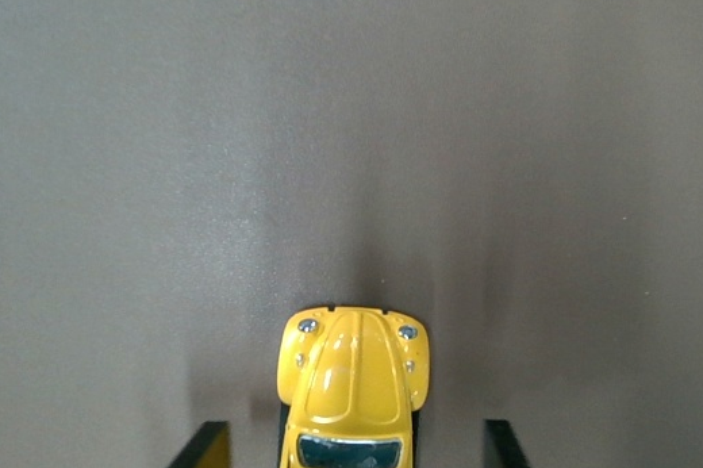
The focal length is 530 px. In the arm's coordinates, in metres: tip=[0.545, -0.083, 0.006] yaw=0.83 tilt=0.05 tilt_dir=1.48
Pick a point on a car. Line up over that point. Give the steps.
Car: pixel (354, 465)
Spot straight below the gripper: (356, 438)
Error right in the picture ≈ 0.001 m
Error up in the picture ≈ 0.001 m
Picture right, in the arm's axes = (cos(yaw), sin(yaw)) = (cos(0.83), sin(0.83)) = (0.675, 0.738)
Picture up, in the arm's axes = (-sin(yaw), cos(yaw)) = (-0.738, 0.675)
Move = error right × picture right + error up × picture up = 0.001 × (0.675, 0.738) + 0.001 × (-0.738, 0.675) = (0.000, 0.001) m
Target = tip + move = (0.545, -0.083) + (0.000, 0.001) = (0.545, -0.082) m
Distance to move = √(0.000² + 0.001²) = 0.001 m
Lined up before the move (within 0.02 m)? 0.001 < 0.02, so yes
